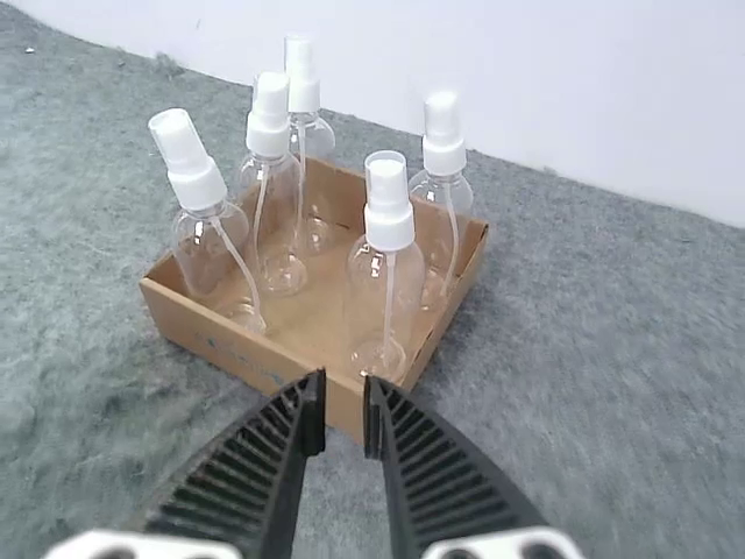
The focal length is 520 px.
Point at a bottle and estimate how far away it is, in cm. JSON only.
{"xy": [211, 226], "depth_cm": 25.8}
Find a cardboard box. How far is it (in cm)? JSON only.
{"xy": [304, 342], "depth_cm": 33.3}
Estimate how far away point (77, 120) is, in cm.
48.4
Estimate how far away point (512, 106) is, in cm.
46.6
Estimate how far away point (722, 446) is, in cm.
31.5
